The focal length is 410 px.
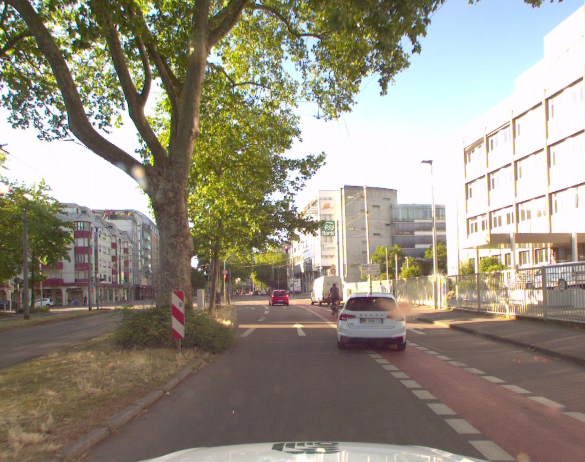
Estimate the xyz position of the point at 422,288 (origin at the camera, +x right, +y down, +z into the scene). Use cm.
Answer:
(894, 395, 2757)

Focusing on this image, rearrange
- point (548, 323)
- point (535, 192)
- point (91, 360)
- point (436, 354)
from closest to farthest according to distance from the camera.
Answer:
point (91, 360) → point (436, 354) → point (548, 323) → point (535, 192)

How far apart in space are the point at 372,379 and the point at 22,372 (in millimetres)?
6282

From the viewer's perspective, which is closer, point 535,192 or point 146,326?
point 146,326

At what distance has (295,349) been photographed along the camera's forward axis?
9.96 m

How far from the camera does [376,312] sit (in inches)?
368

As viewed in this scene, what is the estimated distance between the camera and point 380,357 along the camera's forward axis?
8.78 m

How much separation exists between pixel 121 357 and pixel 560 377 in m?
8.16

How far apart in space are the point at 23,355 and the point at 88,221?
222 ft

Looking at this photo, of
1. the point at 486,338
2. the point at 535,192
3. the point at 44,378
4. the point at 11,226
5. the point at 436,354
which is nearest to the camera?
the point at 44,378

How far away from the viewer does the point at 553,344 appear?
9555 millimetres

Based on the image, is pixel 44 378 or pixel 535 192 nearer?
pixel 44 378

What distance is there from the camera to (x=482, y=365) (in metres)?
7.71

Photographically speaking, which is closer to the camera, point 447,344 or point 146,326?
point 146,326

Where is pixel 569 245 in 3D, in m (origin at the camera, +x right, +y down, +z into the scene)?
(26.00, 1.41, 38.01)

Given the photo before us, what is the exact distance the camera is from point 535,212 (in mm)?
42565

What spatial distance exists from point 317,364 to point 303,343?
310 centimetres

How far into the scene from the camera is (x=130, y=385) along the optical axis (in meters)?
5.81

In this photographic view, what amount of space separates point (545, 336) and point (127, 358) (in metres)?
10.6

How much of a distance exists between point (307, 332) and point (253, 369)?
6.56m

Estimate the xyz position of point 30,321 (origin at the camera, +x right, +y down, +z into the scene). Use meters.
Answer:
(-14.05, 4.87, 21.68)

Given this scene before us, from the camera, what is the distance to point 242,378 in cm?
683

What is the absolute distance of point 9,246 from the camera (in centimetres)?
3605
